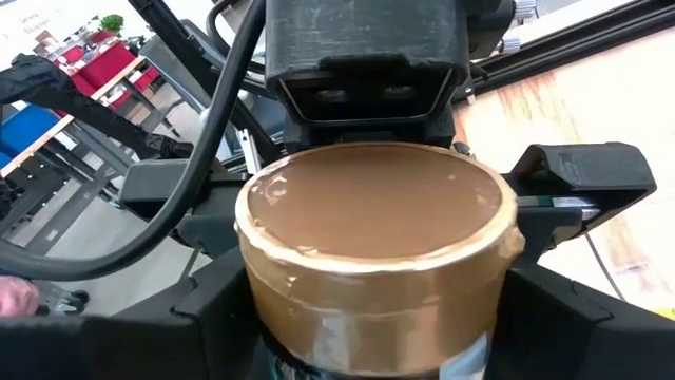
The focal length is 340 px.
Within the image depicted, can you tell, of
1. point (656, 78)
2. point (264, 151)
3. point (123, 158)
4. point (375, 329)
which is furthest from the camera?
point (123, 158)

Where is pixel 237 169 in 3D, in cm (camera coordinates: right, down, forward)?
(-23.5, -5.1, 80.5)

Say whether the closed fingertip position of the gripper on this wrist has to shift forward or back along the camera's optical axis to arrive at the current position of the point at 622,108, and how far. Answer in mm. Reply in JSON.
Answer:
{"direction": "forward", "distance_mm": 307}

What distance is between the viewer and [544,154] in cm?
10.9

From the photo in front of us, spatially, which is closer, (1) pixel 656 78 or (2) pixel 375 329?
(2) pixel 375 329

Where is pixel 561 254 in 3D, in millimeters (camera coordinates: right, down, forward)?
(222, 63, 336)

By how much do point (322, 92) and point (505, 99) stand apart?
1.730 feet

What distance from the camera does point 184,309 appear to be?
0.060m

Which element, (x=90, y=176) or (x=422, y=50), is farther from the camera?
(x=90, y=176)

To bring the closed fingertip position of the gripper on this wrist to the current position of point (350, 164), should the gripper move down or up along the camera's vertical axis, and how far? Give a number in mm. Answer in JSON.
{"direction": "up", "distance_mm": 26}

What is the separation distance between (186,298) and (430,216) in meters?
0.052

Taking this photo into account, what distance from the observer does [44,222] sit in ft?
9.835

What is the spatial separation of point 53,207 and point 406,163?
163.23 inches

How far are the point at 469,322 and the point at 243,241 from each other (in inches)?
1.99

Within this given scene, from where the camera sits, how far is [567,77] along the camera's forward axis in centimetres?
49.7

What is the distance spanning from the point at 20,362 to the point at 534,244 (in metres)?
0.124

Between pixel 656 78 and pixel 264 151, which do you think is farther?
pixel 264 151

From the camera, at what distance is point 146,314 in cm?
5.9

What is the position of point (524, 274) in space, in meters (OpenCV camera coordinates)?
(0.042, 0.019, 0.076)

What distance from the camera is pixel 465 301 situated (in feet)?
0.220

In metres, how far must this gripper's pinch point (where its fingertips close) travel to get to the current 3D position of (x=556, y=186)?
0.064

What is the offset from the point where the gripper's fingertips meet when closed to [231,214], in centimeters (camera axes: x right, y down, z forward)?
(-4.6, -1.0, 0.6)

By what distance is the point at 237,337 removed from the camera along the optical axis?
77 millimetres

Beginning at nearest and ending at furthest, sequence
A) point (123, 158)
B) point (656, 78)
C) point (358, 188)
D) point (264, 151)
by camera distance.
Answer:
point (358, 188) < point (656, 78) < point (264, 151) < point (123, 158)

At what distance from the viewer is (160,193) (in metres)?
0.118

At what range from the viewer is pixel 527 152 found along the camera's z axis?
0.380ft

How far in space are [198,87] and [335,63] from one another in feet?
5.713
